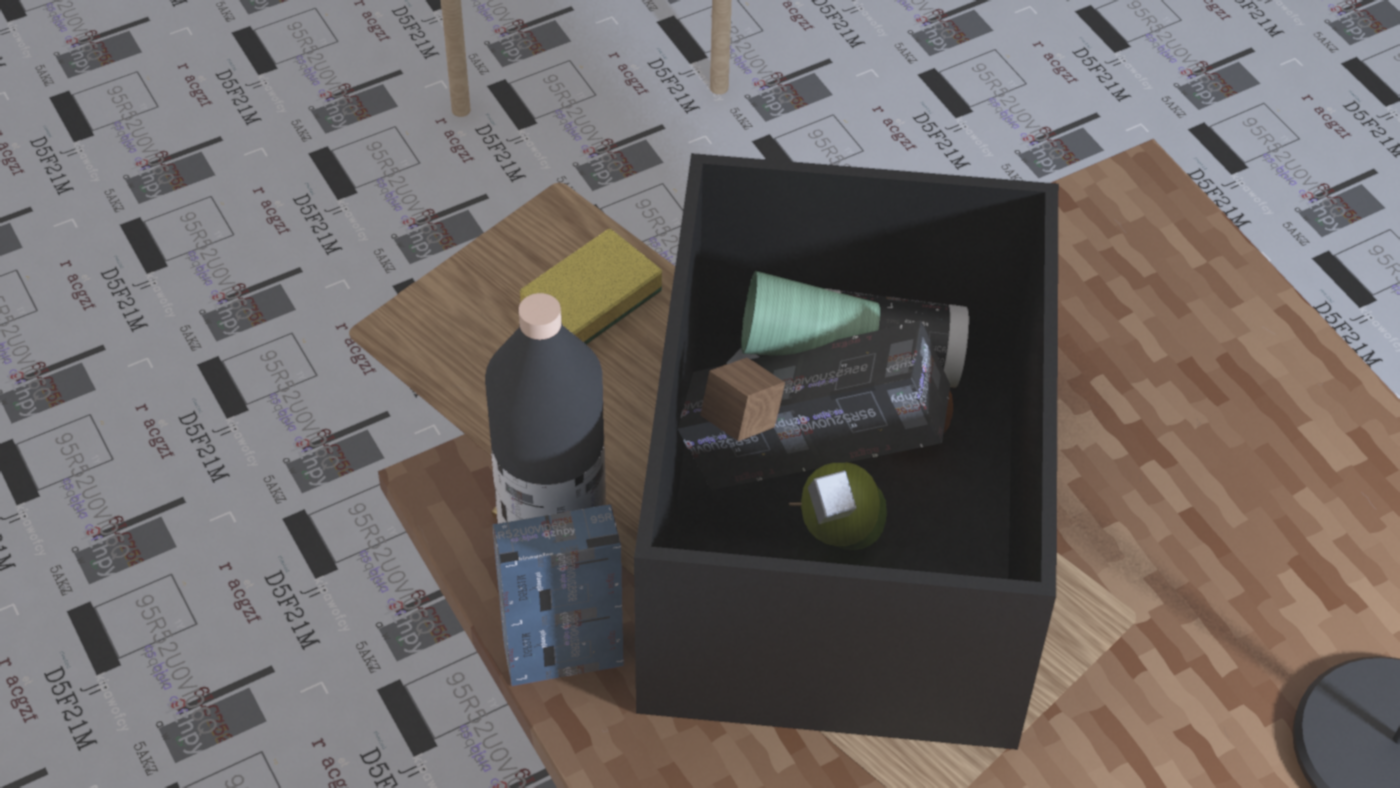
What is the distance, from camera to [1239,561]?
6.282ft

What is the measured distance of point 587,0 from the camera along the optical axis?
3513 millimetres

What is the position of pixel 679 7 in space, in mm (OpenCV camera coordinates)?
(-31, -587, 3506)

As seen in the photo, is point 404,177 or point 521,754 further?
point 404,177

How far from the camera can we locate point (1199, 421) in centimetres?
200.4

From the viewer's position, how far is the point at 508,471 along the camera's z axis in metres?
1.76

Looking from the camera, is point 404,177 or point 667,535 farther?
point 404,177

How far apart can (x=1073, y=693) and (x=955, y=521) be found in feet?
0.60

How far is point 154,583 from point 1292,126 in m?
1.74

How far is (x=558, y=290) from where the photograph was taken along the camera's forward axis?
2.05 metres

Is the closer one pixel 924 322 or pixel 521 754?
pixel 924 322

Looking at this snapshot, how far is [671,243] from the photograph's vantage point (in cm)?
321.2

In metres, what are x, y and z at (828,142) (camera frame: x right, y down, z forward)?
(0.186, -0.363, 3.336)

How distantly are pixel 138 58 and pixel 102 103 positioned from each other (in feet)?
0.33

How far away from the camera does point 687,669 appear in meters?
1.76

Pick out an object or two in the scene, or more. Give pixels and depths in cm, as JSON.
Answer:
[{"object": "box", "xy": [830, 408], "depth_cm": 179.7}]

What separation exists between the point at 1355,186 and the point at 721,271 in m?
1.61

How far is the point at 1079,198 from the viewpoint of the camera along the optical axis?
2.16 m
